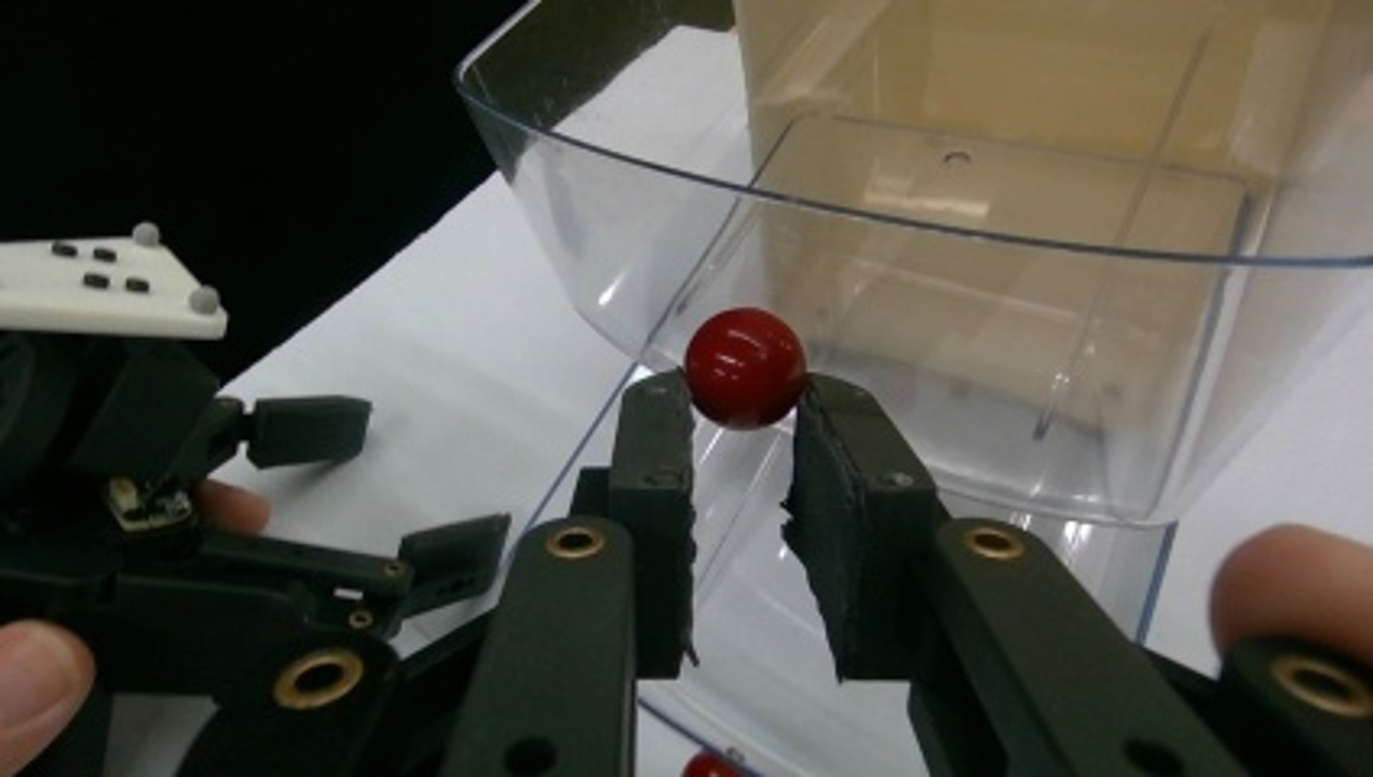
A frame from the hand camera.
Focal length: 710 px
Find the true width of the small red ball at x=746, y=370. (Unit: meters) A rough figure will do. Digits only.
0.02

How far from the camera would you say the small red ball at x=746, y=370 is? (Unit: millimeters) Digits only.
101

